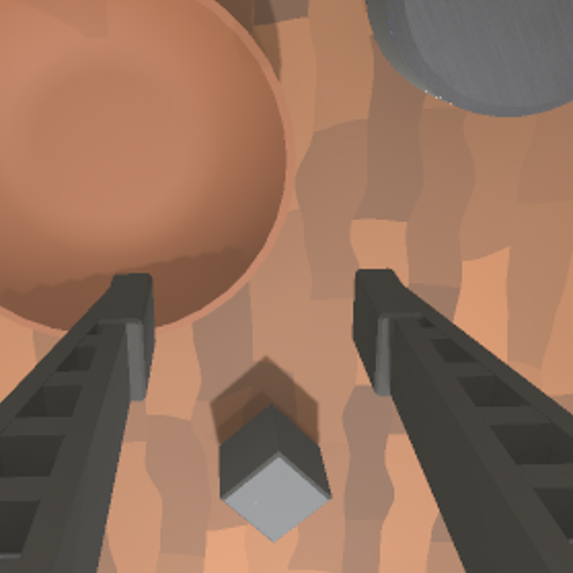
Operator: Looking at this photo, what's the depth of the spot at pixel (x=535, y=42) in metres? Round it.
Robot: Approx. 0.19 m.
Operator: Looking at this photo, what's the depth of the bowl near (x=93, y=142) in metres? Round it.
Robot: Approx. 0.22 m.
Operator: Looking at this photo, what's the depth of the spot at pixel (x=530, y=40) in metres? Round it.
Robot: Approx. 0.19 m.
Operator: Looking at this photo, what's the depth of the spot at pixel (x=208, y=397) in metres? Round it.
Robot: Approx. 0.27 m.
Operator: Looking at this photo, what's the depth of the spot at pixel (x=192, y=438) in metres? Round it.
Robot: Approx. 0.28 m.
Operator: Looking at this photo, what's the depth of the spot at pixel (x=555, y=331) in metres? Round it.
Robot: Approx. 0.28 m.
